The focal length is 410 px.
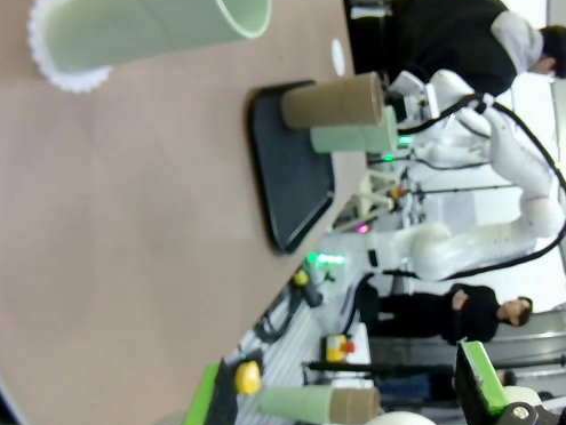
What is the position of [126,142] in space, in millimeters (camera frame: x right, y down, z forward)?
(-147, -66, 368)

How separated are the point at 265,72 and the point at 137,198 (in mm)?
351

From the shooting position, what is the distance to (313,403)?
90.4cm

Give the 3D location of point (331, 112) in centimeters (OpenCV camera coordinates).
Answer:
(6.8, -14.2, 57.5)

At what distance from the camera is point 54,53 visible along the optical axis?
0.277 m

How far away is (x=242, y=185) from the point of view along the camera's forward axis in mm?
565

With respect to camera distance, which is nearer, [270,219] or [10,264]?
[10,264]

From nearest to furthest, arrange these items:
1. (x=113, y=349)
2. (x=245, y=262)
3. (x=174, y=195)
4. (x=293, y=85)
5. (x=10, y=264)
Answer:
(x=10, y=264), (x=113, y=349), (x=174, y=195), (x=245, y=262), (x=293, y=85)

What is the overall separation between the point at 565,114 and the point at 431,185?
152.4cm

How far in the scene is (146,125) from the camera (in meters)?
0.393

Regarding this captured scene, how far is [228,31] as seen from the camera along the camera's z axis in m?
0.223

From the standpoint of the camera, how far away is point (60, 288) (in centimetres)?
29.5

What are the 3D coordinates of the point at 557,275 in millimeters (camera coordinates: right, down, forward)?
(2885, 676, 3685)

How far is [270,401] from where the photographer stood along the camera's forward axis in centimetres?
95.9

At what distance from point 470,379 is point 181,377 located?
0.379 metres

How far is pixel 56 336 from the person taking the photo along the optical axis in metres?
0.286

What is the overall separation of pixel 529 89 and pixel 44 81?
4042 mm

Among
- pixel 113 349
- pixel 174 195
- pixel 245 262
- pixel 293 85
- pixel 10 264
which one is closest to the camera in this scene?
pixel 10 264

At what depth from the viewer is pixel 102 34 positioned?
248 mm

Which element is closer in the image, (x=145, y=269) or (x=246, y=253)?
(x=145, y=269)

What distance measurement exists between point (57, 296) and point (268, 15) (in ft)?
0.864

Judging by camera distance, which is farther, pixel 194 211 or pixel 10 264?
pixel 194 211

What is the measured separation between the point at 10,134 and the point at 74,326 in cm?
16.0
